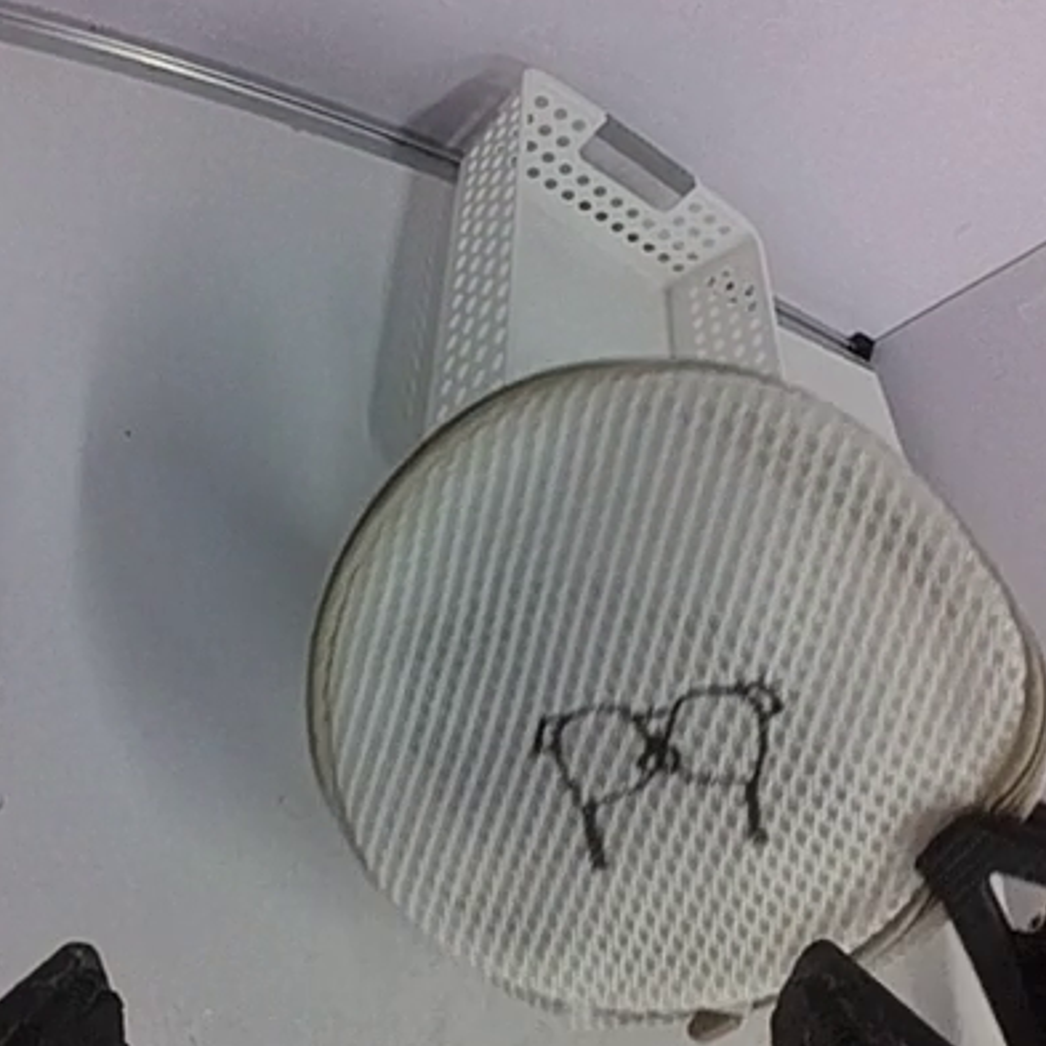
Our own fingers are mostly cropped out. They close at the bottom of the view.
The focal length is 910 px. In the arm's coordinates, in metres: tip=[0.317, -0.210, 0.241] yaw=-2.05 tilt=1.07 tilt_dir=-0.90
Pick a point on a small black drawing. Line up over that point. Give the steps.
Small black drawing: pixel (608, 749)
Where the gripper would land: (34, 956)
Offset right in the picture ≈ 0.078 m
Offset up in the picture ≈ 0.052 m
Picture right, in the arm's axes = (cos(yaw), sin(yaw)) = (cos(-2.05), sin(-2.05)) = (-0.461, -0.887)
Picture up, in the arm's axes = (-sin(yaw), cos(yaw)) = (0.887, -0.461)
Move = offset right * picture right + offset up * picture up = 0.078 * (-0.461, -0.887) + 0.052 * (0.887, -0.461) = (0.010, -0.093) m
Target = tip + move = (0.317, -0.210) + (0.010, -0.093) = (0.327, -0.303) m
Distance to move = sqrt(0.010^2 + (-0.093)^2) = 0.094 m
Lined up to begin with (within 0.02 m)? 0.094 >= 0.02, so no
